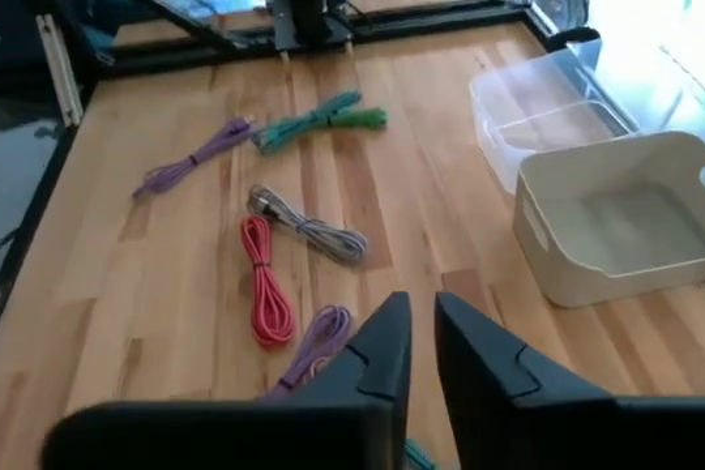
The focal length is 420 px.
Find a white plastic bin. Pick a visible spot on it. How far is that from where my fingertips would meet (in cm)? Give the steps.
Where the fingertips would meet: pixel (427, 307), depth ≈ 10.9 cm
White plastic bin: pixel (641, 214), depth ≈ 45.8 cm
Forward = object depth - fingertip depth = 45.8 - 10.9 = 34.9 cm
Right of the fingertips ≈ 26.8 cm
Down from the fingertips ≈ -4.1 cm
Total distance = √(forward² + right² + down²) = √(34.9² + 26.8² + (-4.1)²) = 44.2 cm
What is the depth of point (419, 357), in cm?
38.1
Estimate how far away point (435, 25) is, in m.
0.717
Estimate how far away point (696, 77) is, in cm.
201.3
